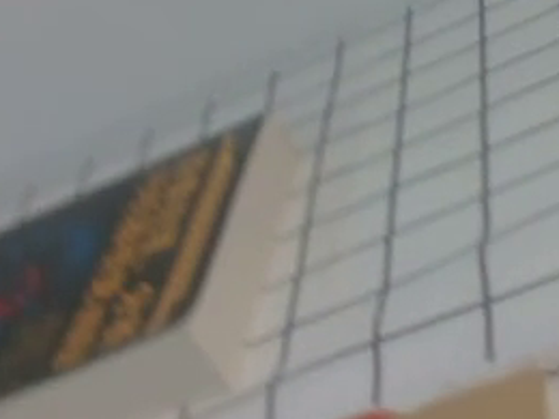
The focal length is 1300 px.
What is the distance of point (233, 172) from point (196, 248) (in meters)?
0.064

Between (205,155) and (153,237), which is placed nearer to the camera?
(153,237)

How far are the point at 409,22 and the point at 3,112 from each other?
0.925 feet

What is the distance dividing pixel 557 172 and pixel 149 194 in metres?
0.234

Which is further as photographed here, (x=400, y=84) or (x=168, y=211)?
(x=400, y=84)

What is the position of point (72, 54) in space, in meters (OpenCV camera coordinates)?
(-0.133, -0.100, 0.854)

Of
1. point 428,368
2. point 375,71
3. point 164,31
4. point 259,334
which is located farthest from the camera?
point 164,31

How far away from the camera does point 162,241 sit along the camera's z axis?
0.631 meters

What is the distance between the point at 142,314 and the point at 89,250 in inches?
4.01

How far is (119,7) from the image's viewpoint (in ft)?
2.728

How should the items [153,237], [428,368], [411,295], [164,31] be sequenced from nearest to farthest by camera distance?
[428,368] < [411,295] < [153,237] < [164,31]

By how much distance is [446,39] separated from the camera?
2.426 ft

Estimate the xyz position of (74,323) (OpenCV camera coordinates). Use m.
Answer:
(-0.093, 0.052, 0.605)

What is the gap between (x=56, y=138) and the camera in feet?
2.911

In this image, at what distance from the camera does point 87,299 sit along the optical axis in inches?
24.45

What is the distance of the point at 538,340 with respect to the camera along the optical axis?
0.462 m

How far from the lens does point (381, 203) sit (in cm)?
61.7

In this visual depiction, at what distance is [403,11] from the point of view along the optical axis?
808 millimetres

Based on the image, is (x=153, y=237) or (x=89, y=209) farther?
(x=89, y=209)

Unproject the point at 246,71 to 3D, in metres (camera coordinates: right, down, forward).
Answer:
(-0.021, -0.089, 0.842)

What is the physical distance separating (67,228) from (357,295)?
0.212m

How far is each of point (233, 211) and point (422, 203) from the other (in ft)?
0.300

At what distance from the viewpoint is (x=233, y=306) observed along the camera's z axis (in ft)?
1.915
